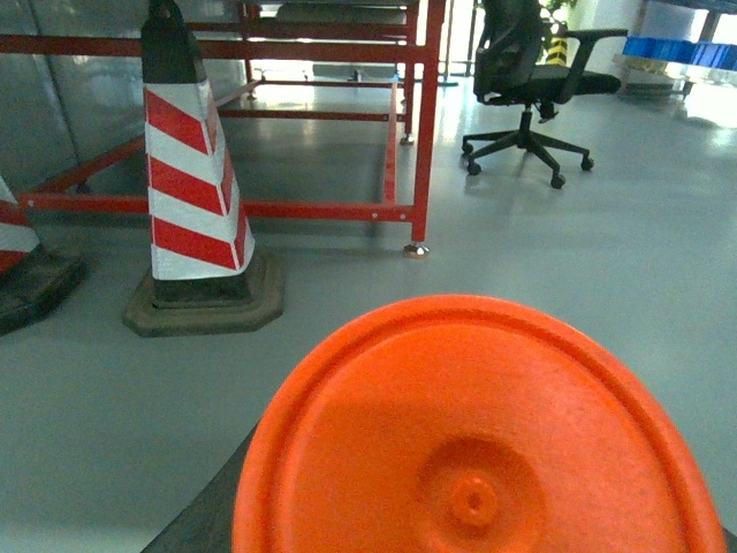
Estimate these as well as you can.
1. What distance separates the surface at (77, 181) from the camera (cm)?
159.3 centimetres
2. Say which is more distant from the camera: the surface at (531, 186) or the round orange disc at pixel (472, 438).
the surface at (531, 186)
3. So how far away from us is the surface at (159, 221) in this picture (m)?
1.018 metres
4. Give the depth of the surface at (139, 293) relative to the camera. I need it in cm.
115.0 centimetres
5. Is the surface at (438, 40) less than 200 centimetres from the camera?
yes
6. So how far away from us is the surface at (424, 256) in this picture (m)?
1.410 metres
